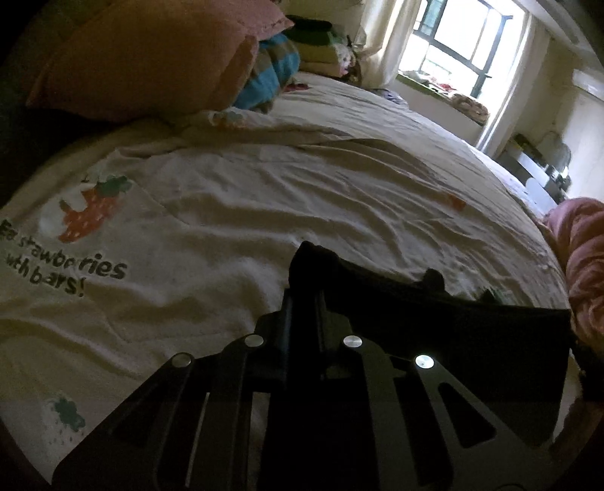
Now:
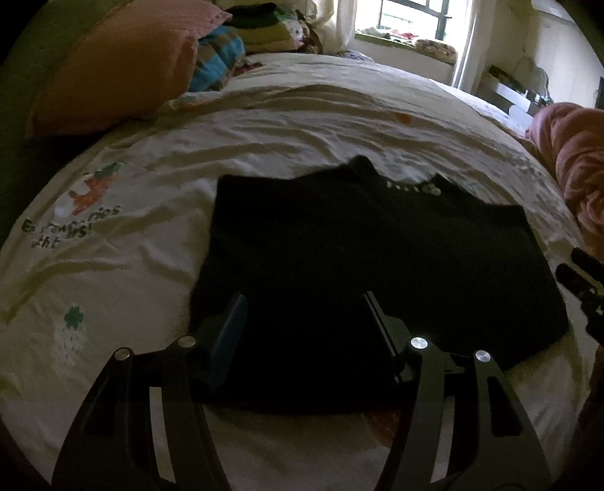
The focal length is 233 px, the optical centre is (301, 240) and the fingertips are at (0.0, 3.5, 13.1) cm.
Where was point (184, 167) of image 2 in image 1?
[220, 227]
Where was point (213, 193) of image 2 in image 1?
[264, 290]
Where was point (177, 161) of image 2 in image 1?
[210, 212]
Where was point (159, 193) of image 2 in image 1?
[183, 265]
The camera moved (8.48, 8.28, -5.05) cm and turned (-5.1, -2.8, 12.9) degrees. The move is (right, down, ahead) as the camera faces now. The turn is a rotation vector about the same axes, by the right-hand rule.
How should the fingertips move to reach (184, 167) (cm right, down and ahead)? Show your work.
Match in image 1: (220, 227)
Lens distortion: too large to triangulate
Depth by eye ≈ 27.1 cm
Right of the camera ≈ -15.6 cm
Down from the camera ≈ -9.8 cm
Offset = (right, down, depth) - fingertips = (-15.6, -9.8, 27.1) - (0.0, 3.5, 13.1) = (-15.6, -13.3, 14.0) cm
Between the fingers? no
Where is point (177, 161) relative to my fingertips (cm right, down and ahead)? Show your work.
Match in image 1: (210, 212)
Lens distortion: too large to triangulate
Depth by eye ≈ 27.9 cm
Right of the camera ≈ -17.3 cm
Down from the camera ≈ -11.0 cm
Offset = (right, down, depth) - fingertips = (-17.3, -11.0, 27.9) - (0.0, 3.5, 13.1) = (-17.3, -14.5, 14.8) cm
Between the fingers? no
